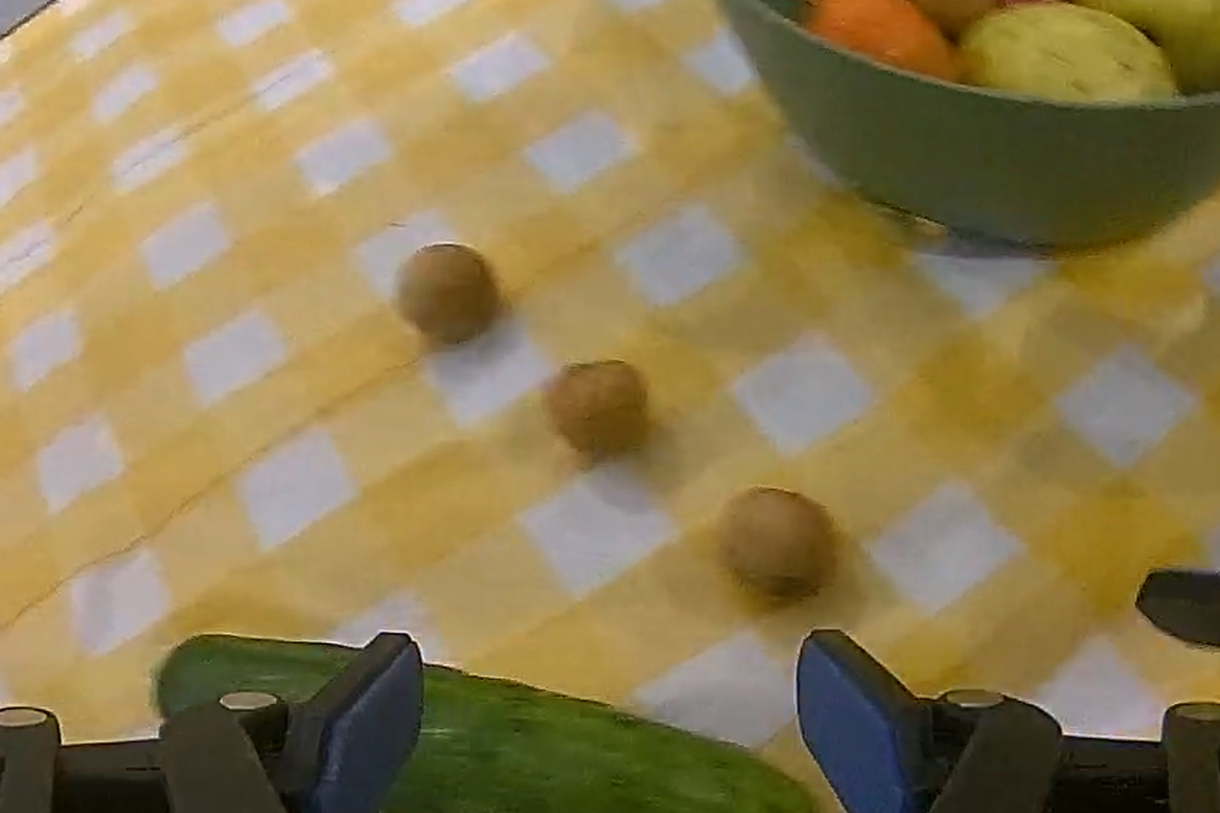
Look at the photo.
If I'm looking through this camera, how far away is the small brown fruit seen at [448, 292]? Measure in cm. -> 28.5
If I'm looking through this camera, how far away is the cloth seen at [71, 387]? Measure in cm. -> 31.8
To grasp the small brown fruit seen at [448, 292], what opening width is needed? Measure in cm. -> 2.8
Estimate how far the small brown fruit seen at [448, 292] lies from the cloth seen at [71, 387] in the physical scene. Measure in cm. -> 13.9
